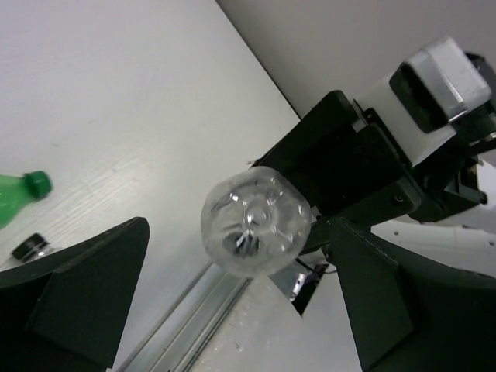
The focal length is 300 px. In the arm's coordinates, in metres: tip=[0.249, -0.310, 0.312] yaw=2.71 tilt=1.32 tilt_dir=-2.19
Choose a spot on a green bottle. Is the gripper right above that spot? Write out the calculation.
Green bottle: pixel (19, 191)
Spot straight below the gripper: (103, 274)
Error right in the image ≈ -0.107 m
Error up in the image ≈ 0.081 m
Image right, in the arm's axes = (cos(yaw), sin(yaw)) = (cos(2.71), sin(2.71)) = (-0.908, 0.418)
Image up, in the arm's axes = (-sin(yaw), cos(yaw)) = (-0.418, -0.908)
Move = error right × image right + error up × image up = -0.107 × (-0.908, 0.418) + 0.081 × (-0.418, -0.908) = (0.063, -0.118) m
Goal = tip + move = (0.249, -0.310) + (0.063, -0.118) = (0.312, -0.428) m
Length of the move = √(0.063² + (-0.118)²) = 0.134 m
Lined up (within 0.02 m)? 0.134 ≥ 0.02, so no
